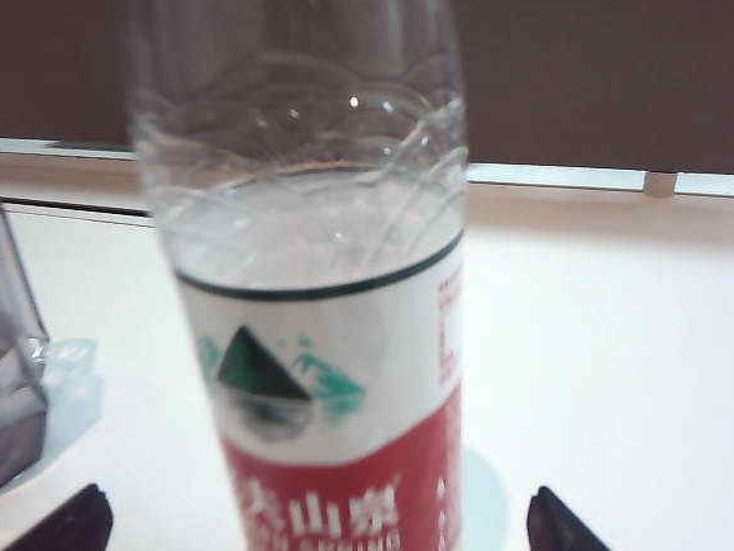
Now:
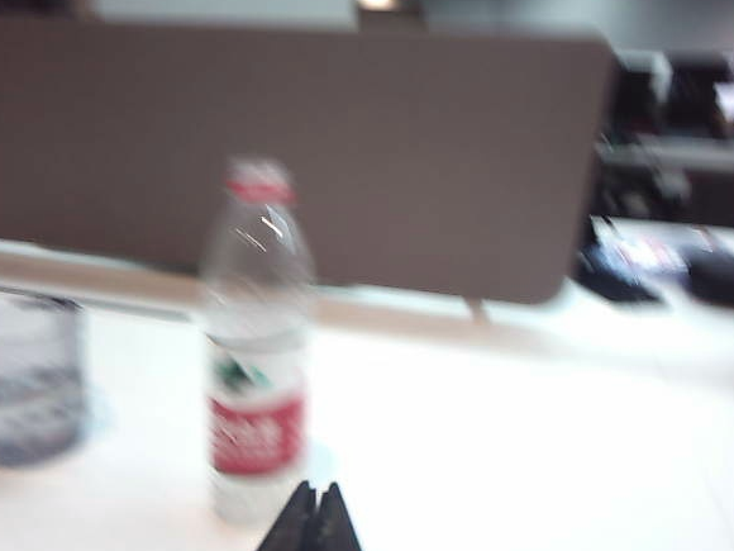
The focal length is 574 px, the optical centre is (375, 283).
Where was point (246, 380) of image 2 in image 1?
[285, 386]
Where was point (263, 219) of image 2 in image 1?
out of view
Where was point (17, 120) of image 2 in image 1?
out of view
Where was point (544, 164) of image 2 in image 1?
out of view
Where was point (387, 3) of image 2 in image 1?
out of view
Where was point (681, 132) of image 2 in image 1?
out of view
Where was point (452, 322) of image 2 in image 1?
[615, 199]
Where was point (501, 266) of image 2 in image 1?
[709, 103]
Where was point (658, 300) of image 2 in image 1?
out of view
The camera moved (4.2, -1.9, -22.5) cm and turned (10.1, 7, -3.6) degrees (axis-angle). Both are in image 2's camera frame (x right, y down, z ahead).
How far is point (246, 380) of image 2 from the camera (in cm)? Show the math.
In image 1: (285, 386)
Lens distortion: small
Corrected for the turn = (285, 386) rotated by (-10.1, -7, 3.6) degrees = (195, 491)
Disparity in y = 491 - 380 = 111 px
Pixels from centre = 491 - 283 = 208 px
Depth = (focal length × move down - pixels from centre × move ahead) / disparity = (574 × (-1.9) - 208 × (-22.5)) / 111 = (-1090.6 - (-4680)) / 111 = 3589.4 / 111 = 32.3 cm
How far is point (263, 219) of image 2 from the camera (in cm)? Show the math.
In image 1: out of view, so can't triangulate
Depth ≈ 31.3 cm
